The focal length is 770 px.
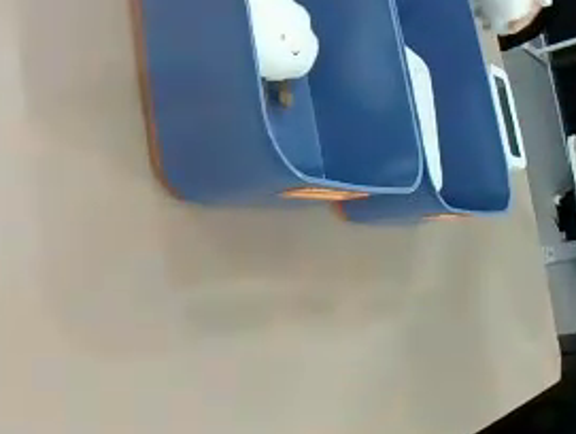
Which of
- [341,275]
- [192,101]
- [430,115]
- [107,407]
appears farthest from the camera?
[430,115]

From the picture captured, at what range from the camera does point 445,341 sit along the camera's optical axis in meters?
0.77

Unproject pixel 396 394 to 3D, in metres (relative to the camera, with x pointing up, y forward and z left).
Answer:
(-0.156, 0.663, -0.095)

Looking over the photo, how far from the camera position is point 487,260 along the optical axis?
90.5 cm

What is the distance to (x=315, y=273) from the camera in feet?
1.99

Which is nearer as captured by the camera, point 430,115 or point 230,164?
point 230,164

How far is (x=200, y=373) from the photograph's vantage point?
476 mm

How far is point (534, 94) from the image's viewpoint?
15.507 ft

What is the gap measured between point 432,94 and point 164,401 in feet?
1.55

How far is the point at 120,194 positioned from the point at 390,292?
0.32 meters

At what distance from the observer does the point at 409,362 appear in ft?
2.28

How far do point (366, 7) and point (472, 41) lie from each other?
0.20m

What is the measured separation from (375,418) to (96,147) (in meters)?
0.34

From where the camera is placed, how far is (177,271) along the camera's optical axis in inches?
18.88

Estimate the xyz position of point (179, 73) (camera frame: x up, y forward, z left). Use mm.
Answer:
(89, 468, 67)

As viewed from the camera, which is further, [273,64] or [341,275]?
[341,275]

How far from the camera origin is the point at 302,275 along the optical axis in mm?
590

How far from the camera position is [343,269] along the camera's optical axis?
63.8cm

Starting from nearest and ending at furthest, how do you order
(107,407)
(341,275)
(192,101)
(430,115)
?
(107,407), (192,101), (341,275), (430,115)

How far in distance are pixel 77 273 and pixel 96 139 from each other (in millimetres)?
82

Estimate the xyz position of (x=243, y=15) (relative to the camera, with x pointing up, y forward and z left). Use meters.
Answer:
(0.115, 0.432, 0.027)

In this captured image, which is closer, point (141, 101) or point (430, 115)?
point (141, 101)

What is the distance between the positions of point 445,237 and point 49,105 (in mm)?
504
